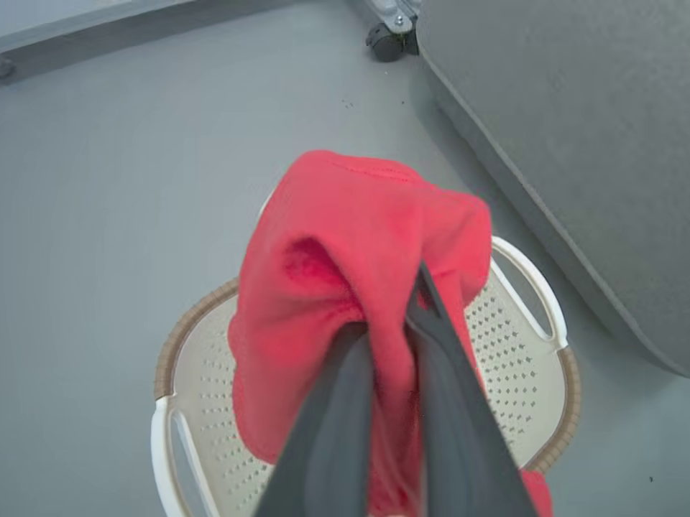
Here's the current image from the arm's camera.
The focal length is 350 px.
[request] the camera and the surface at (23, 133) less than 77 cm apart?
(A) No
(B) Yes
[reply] (B)
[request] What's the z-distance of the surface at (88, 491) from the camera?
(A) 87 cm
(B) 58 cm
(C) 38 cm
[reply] (C)
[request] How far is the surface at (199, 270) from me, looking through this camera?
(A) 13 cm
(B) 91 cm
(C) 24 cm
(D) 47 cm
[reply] (D)
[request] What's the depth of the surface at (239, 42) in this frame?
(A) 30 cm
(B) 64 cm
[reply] (B)
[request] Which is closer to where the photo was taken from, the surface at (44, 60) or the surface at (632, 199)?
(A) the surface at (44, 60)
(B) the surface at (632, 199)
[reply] (B)
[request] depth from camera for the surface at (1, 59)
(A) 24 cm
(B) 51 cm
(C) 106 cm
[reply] (B)
